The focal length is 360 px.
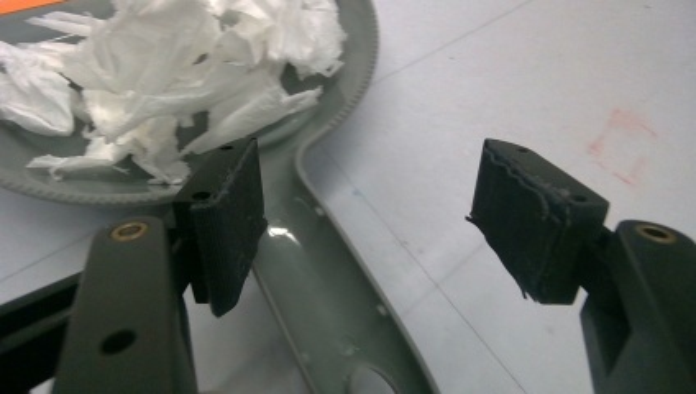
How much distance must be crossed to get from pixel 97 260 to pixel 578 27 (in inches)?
10.58

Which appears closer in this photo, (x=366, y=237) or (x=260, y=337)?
(x=260, y=337)

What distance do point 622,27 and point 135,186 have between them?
11.33 inches

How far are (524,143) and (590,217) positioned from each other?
0.11 m

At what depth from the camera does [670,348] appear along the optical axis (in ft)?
0.16

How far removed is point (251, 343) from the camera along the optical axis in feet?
0.38

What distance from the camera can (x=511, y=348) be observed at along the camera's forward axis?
0.419 ft

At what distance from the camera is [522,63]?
0.20 meters

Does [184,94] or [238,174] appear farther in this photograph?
[184,94]

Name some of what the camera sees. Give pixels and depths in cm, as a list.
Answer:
- dustpan [329, 296]: 11.4 cm
- shredded paper [173, 74]: 12.4 cm

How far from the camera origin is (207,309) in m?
0.12

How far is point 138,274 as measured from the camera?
5.8 centimetres

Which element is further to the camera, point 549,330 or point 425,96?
point 425,96

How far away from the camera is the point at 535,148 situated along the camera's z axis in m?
0.17

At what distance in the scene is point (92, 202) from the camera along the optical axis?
115 mm

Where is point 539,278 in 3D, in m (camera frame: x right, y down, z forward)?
(0.042, 0.018, 0.077)

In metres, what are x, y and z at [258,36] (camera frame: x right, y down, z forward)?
(-0.033, -0.059, 0.132)

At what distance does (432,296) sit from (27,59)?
7.16 inches
